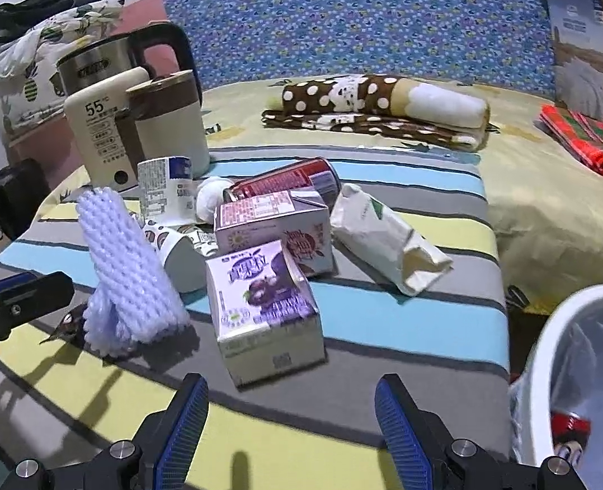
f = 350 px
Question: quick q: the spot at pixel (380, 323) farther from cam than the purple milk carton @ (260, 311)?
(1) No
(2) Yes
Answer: (2) Yes

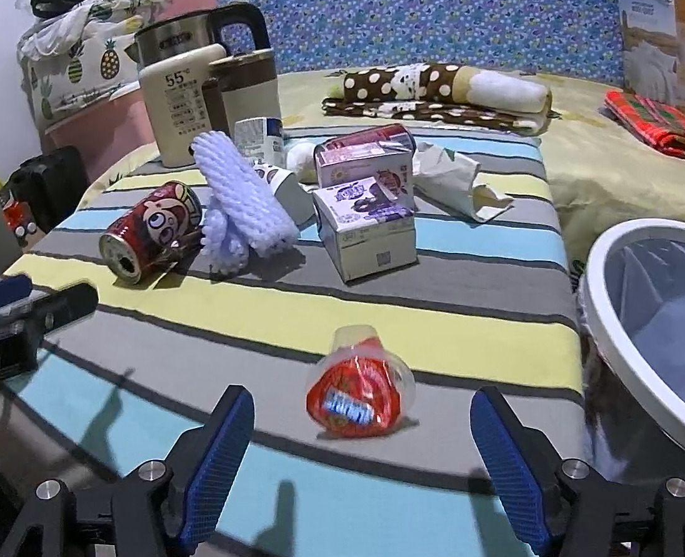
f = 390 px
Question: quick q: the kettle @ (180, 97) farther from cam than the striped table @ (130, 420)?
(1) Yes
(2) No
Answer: (1) Yes

